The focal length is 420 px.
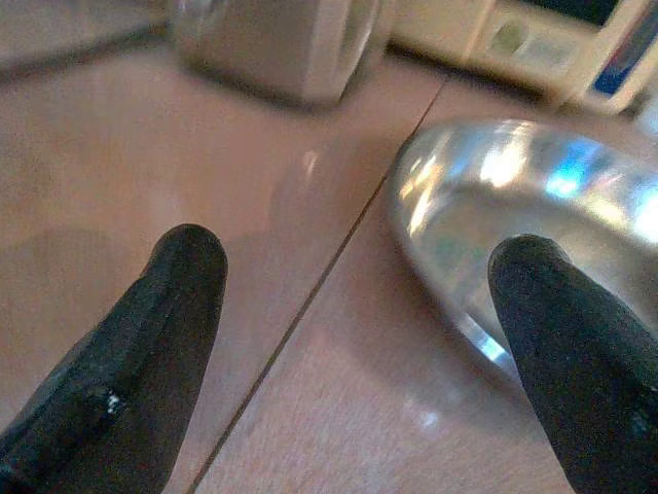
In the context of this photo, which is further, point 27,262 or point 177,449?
point 27,262

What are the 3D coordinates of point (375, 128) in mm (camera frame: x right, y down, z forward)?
(28, -75, 256)

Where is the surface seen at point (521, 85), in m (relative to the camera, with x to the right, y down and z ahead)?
(0.148, -0.127, 0.318)

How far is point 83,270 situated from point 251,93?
16.1 cm

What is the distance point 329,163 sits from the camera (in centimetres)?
22.1

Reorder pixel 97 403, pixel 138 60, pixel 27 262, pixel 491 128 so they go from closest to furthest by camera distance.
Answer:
pixel 97 403 < pixel 27 262 < pixel 491 128 < pixel 138 60

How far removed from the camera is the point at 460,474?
4.68 inches

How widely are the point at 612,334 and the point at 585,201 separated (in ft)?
0.60

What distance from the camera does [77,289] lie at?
13.8 centimetres

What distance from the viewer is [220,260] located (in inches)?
3.76

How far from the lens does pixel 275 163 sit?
21.3 centimetres

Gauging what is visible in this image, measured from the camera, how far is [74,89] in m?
0.23

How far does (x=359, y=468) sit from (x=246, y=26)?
0.21 m

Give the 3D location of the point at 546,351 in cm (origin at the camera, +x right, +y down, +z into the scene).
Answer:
(4.1, 1.9, 7.8)

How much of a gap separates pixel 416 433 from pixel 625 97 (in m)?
0.30

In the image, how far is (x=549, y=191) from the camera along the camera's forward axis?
219 mm

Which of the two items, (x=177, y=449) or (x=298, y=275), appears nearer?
(x=177, y=449)

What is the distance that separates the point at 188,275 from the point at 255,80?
0.18 m

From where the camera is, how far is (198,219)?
172 millimetres

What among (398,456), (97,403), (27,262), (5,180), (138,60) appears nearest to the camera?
(97,403)

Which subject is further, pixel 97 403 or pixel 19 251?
pixel 19 251

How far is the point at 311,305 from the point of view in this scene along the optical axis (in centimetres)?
15.2

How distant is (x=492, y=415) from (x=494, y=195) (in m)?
0.12
